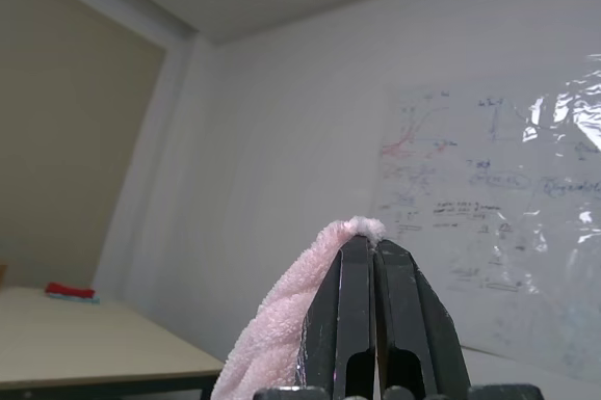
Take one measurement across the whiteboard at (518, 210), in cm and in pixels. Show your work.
Physical size ≈ 92.9 cm
Edges: (518, 75), (518, 358)
Apparent size = 358 - 75 = 283 px
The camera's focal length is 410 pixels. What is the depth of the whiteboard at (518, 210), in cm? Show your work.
Distance = focal length × physical size / apparent size = 410 × 92.9 / 283 = 134.6 cm
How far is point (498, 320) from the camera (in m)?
1.261
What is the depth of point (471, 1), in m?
1.585
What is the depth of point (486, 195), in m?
1.367
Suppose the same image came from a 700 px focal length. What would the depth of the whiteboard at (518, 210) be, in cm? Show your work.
Distance = focal length × physical size / apparent size = 700 × 92.9 / 283 = 229.8 cm
